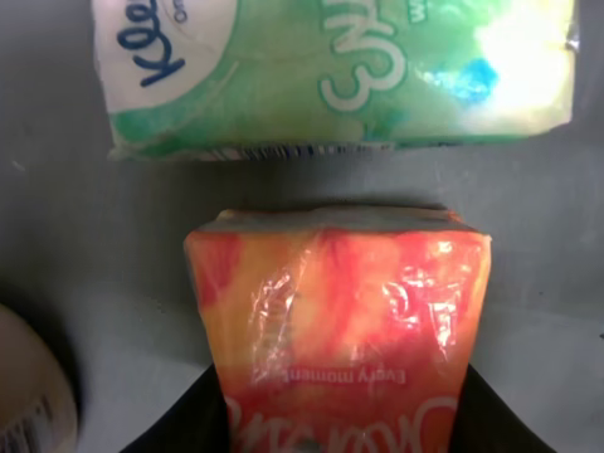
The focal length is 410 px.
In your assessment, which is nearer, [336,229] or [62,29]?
[336,229]

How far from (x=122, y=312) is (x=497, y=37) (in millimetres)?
100

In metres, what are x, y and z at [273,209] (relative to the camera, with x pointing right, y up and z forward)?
(-0.006, 0.004, 0.094)

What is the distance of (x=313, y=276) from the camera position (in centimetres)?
6.2

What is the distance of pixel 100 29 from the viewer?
2.61 inches

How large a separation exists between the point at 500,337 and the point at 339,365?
5.2 centimetres

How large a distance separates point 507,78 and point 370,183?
3.7 centimetres

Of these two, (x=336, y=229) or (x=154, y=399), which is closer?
(x=336, y=229)

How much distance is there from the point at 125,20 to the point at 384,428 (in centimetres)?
7.6

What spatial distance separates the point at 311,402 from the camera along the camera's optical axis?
0.212 ft

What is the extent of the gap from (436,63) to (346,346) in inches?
1.77

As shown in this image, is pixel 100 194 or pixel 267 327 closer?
pixel 267 327

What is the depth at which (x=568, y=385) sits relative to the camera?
0.094m

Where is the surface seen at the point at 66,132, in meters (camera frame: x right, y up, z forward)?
(-0.054, 0.021, 0.097)

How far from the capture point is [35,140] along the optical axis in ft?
0.321

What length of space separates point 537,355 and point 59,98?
0.126m

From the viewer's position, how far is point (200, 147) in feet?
0.226

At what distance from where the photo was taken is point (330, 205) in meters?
0.093

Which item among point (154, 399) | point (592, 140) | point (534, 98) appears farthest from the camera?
point (154, 399)

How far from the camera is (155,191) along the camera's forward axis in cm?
9.7

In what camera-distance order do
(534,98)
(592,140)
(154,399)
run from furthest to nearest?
1. (154,399)
2. (592,140)
3. (534,98)

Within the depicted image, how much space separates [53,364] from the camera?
0.103m

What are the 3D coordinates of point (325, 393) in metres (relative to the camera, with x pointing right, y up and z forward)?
(0.004, -0.026, 0.064)
